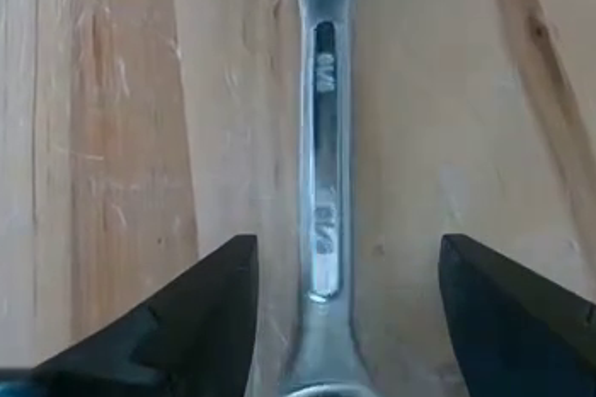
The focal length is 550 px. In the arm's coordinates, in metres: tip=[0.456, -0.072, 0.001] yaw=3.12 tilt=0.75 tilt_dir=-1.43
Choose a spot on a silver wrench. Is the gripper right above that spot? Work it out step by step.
Silver wrench: pixel (320, 178)
Where the gripper would land: (358, 265)
Gap right in the image ≈ -0.006 m
Gap up in the image ≈ 0.019 m
Image right, in the arm's axes = (cos(yaw), sin(yaw)) = (cos(3.12), sin(3.12)) = (-1.000, 0.022)
Image up, in the arm's axes = (-sin(yaw), cos(yaw)) = (-0.022, -1.000)
Move = gap right · image right + gap up · image up = -0.006 · (-1.000, 0.022) + 0.019 · (-0.022, -1.000) = (0.006, -0.019) m
New position = tip + move = (0.456, -0.072) + (0.006, -0.019) = (0.462, -0.091) m
Length of the move = √(0.006² + (-0.019)²) = 0.01992 m
Lined up (within 0.02 m)? 0.01992 < 0.02, so yes
